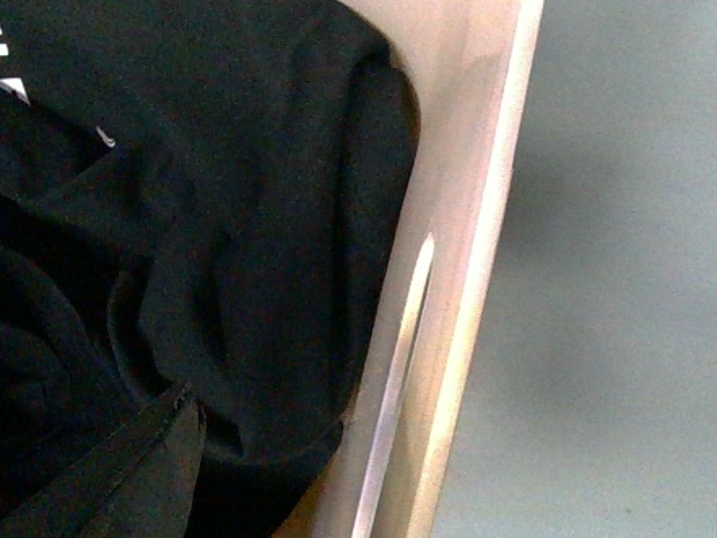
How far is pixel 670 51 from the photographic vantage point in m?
0.310

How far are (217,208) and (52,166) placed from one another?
82mm

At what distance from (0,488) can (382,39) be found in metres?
0.235

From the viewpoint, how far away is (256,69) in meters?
0.234

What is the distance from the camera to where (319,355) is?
0.709 ft

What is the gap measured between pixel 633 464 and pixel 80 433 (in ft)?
0.873

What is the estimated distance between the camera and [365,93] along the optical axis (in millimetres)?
222

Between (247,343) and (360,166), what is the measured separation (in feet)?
0.228

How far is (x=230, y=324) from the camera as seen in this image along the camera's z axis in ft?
0.735

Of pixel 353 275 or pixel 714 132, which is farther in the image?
pixel 714 132

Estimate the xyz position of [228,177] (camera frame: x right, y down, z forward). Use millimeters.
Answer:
(-47, -33, 238)

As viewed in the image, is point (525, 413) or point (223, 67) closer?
point (223, 67)

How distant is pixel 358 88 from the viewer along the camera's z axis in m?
0.222

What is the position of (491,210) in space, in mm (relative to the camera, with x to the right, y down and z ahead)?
(18, -8, 85)

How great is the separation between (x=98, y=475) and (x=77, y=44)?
21.9 cm

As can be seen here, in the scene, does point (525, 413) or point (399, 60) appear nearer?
point (399, 60)

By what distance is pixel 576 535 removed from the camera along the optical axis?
0.332m

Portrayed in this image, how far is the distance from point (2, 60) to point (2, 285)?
99 mm

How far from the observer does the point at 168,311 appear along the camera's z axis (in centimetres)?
24.6

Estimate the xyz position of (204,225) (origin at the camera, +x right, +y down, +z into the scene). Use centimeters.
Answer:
(-5.8, -1.7, 24.6)

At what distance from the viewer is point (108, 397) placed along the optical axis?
11.08 inches
